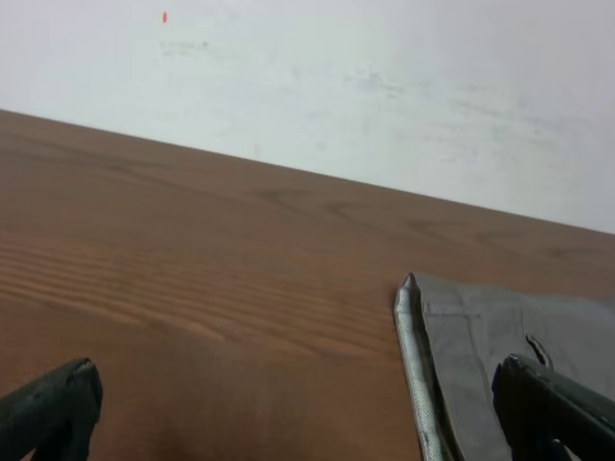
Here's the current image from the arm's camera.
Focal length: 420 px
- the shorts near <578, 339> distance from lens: 408 millimeters
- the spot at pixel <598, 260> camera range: 570 millimeters
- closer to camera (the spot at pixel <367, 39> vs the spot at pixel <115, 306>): the spot at pixel <115, 306>
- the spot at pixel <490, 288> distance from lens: 450 millimeters
